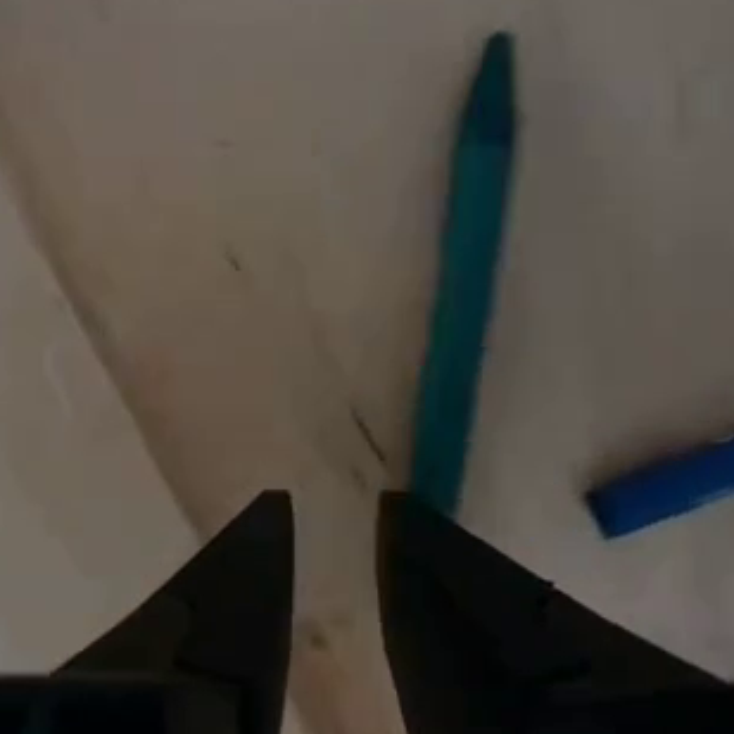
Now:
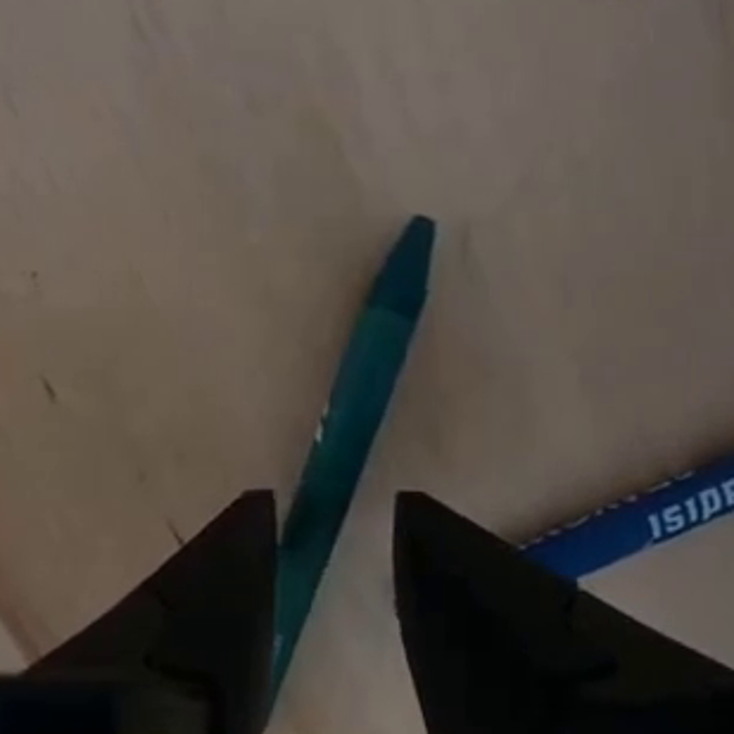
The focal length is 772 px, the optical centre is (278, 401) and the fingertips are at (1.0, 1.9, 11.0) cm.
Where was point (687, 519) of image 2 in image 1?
out of view
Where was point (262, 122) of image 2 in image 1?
out of view
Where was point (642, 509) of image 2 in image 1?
out of view
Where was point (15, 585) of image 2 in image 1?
[194, 475]
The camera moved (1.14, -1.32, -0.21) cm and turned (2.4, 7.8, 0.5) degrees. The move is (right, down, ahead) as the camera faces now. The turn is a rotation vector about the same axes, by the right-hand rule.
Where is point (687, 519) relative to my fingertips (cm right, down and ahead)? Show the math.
Same point in image 1: out of view, so can't triangulate
Depth ≈ 11.2 cm
Right of the camera = (x - centre x) × depth / focal length = (687 - 278) × 11.2 / 772 = 5.9 cm
Down from the camera = (y - centre y) × depth / focal length = (519 - 401) × 11.2 / 772 = 1.7 cm
Offset = (right, down, depth) - fingertips = (5.9, 1.7, 11.2) - (1.0, 1.9, 11.0) = (4.9, -0.2, 0.2) cm
Between the fingers? maybe
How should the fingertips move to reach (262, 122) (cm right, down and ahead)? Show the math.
Same point in image 1: out of view, so can't triangulate
Depth ≈ 10.2 cm
Right of the camera = (x - centre x) × depth / focal length = (262 - 278) × 10.2 / 772 = -0.2 cm
Down from the camera = (y - centre y) × depth / focal length = (122 - 401) × 10.2 / 772 = -3.7 cm
Offset = (right, down, depth) - fingertips = (-0.2, -3.7, 10.2) - (1.0, 1.9, 11.0) = (-1.2, -5.6, -0.8) cm
Between the fingers? no
